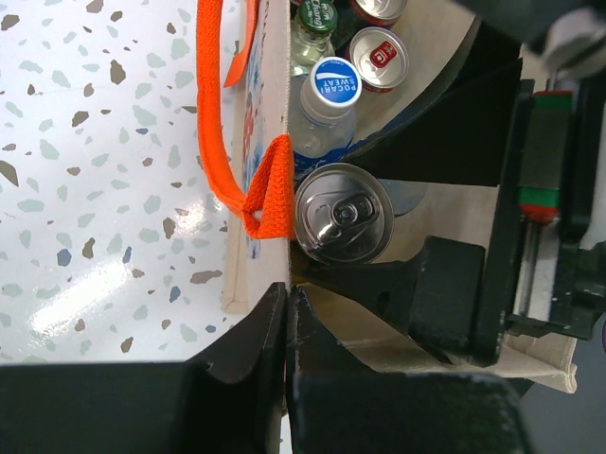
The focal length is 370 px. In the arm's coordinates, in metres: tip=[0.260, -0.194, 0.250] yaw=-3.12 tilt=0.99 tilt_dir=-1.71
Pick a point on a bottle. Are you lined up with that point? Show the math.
Bottle: at (325, 95)
Where the gripper would land, going straight down: (245, 283)
Error right in the image ≈ 0.026 m
Error up in the image ≈ 0.102 m
Image right, in the arm's axes = (cos(yaw), sin(yaw)) = (cos(-3.12), sin(-3.12)) = (-1.000, -0.022)
Image up, in the arm's axes = (-sin(yaw), cos(yaw)) = (0.022, -1.000)
Move = error right × image right + error up × image up = 0.026 × (-1.000, -0.022) + 0.102 × (0.022, -1.000) = (-0.024, -0.103) m
Goal = tip + move = (0.260, -0.194) + (-0.024, -0.103) = (0.236, -0.297) m
Distance to move = √((-0.024)² + (-0.103)²) = 0.106 m
Lined up (within 0.02 m)? 0.106 ≥ 0.02, so no
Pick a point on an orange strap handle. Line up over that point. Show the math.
Orange strap handle: at (270, 196)
Where the gripper would land, going straight down: (245, 283)
Error right in the image ≈ -0.009 m (measured in the arm's xy plane; from this camera angle, the point appears right of the landing spot)
Error up in the image ≈ 0.035 m
Image right, in the arm's axes = (cos(yaw), sin(yaw)) = (cos(-3.12), sin(-3.12)) = (-1.000, -0.022)
Image up, in the arm's axes = (-sin(yaw), cos(yaw)) = (0.022, -1.000)
Move = error right × image right + error up × image up = -0.009 × (-1.000, -0.022) + 0.035 × (0.022, -1.000) = (0.010, -0.035) m
Goal = tip + move = (0.260, -0.194) + (0.010, -0.035) = (0.270, -0.229) m
Distance to move = √(0.010² + (-0.035)²) = 0.036 m
Lined up already (within 0.02 m)? 0.036 ≥ 0.02, so no
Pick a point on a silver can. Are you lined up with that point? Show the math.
Silver can: at (377, 52)
Where the gripper would land, going straight down: (245, 283)
Error right in the image ≈ 0.092 m
Error up in the image ≈ 0.184 m
Image right, in the arm's axes = (cos(yaw), sin(yaw)) = (cos(-3.12), sin(-3.12)) = (-1.000, -0.022)
Image up, in the arm's axes = (-sin(yaw), cos(yaw)) = (0.022, -1.000)
Move = error right × image right + error up × image up = 0.092 × (-1.000, -0.022) + 0.184 × (0.022, -1.000) = (-0.088, -0.186) m
Goal = tip + move = (0.260, -0.194) + (-0.088, -0.186) = (0.172, -0.380) m
Distance to move = √((-0.088)² + (-0.186)²) = 0.206 m
Lined up (within 0.02 m)? 0.206 ≥ 0.02, so no
